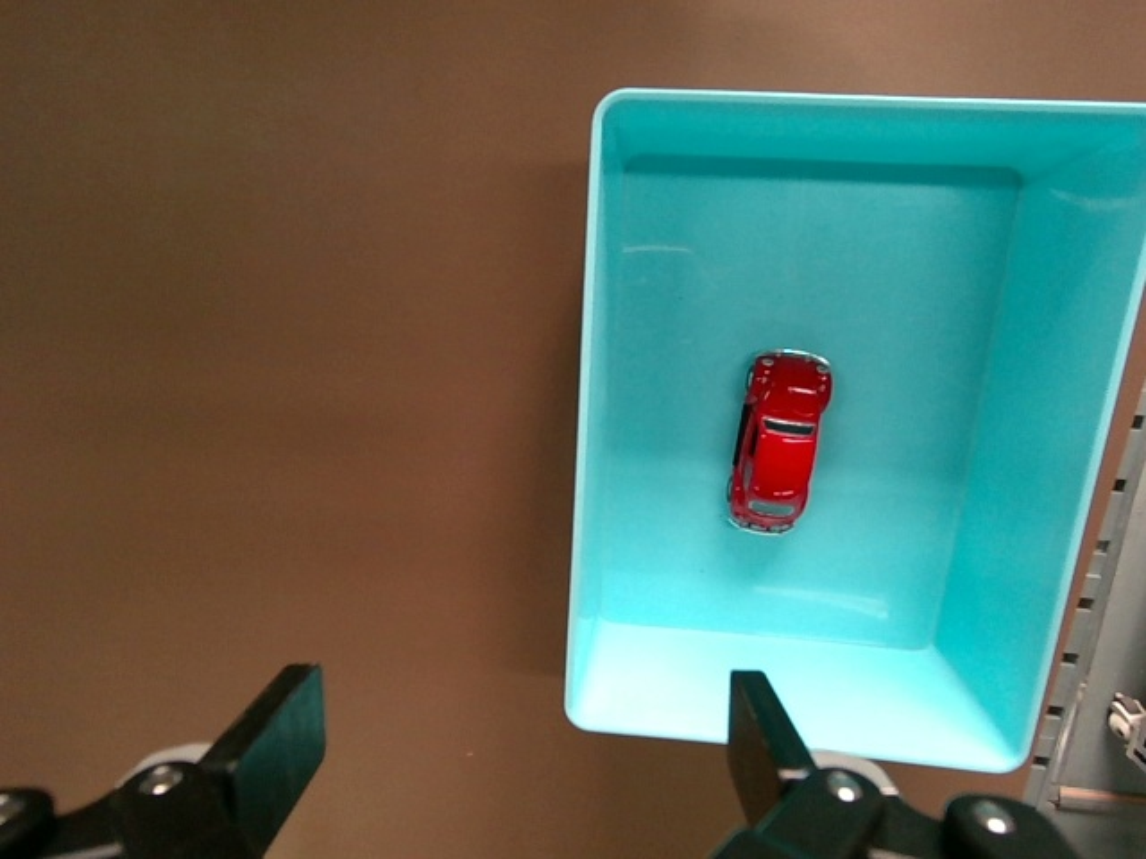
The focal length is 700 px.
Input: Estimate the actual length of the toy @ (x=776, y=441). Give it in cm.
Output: 10.1
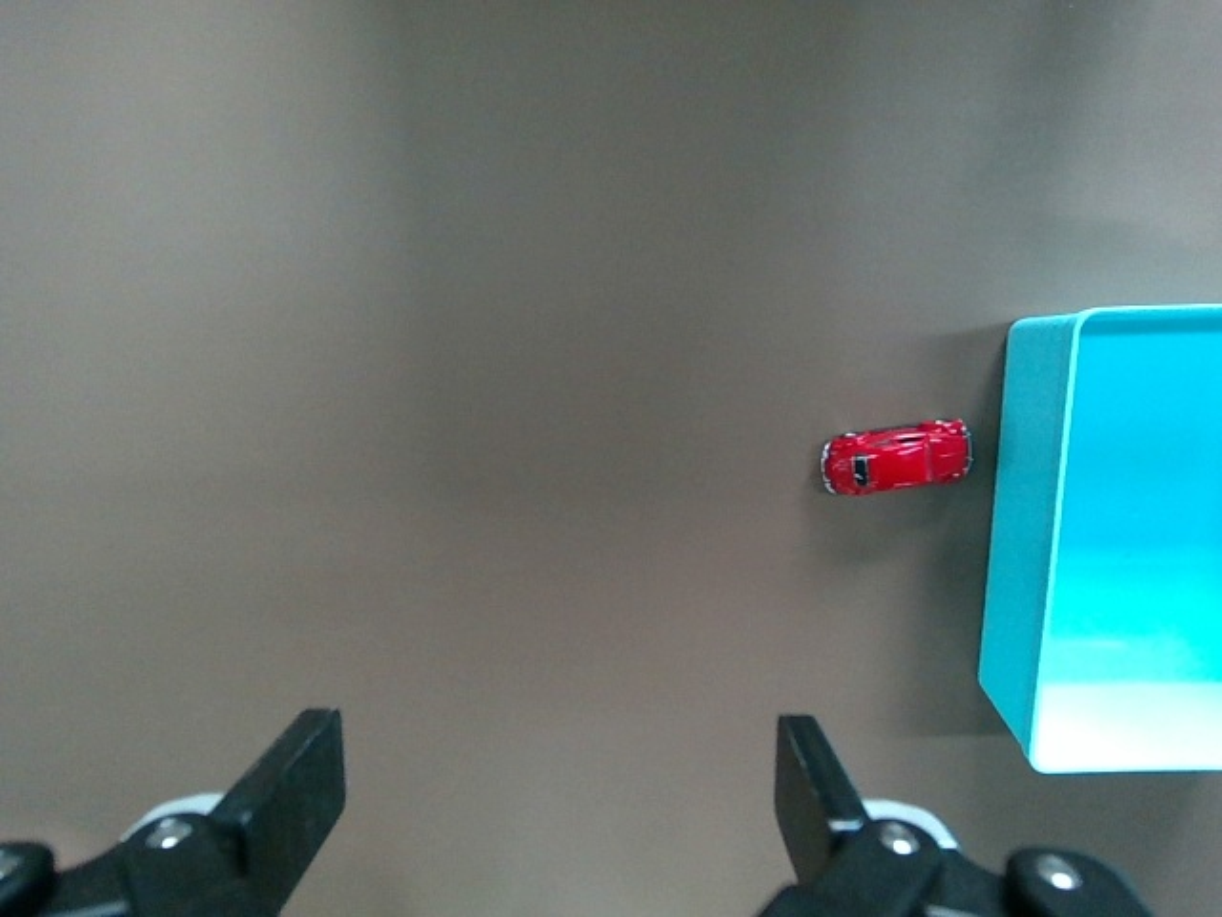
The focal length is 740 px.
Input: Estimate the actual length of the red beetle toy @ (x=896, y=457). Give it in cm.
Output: 9.5
